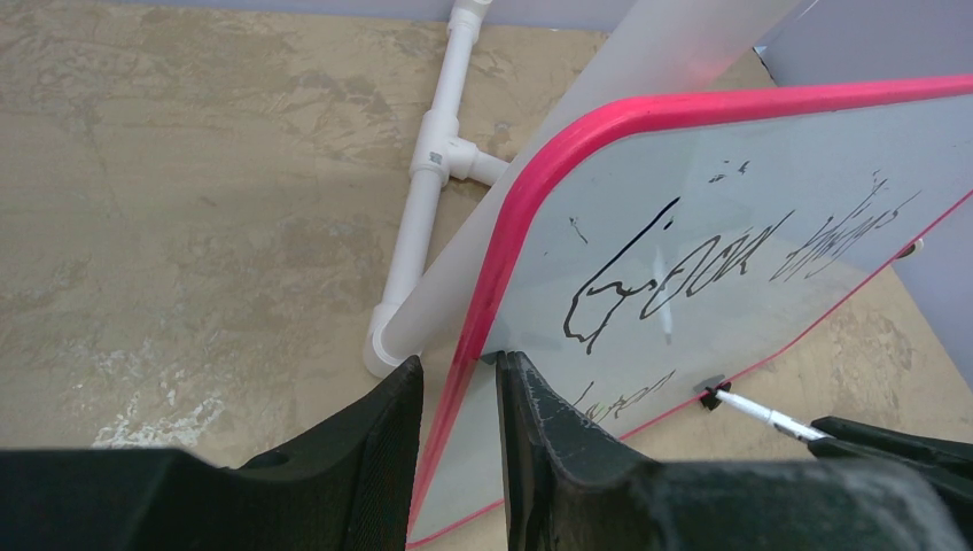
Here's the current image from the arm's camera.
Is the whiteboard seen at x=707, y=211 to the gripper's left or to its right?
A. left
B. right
B.
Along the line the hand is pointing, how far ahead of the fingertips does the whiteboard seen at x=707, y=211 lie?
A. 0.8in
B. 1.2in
B.
